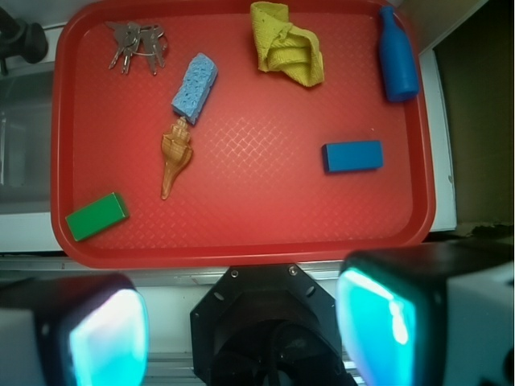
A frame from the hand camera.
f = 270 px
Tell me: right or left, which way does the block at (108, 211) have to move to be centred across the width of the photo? Right.
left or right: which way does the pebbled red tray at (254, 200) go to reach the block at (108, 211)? Left.
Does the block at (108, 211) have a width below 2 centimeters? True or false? False.
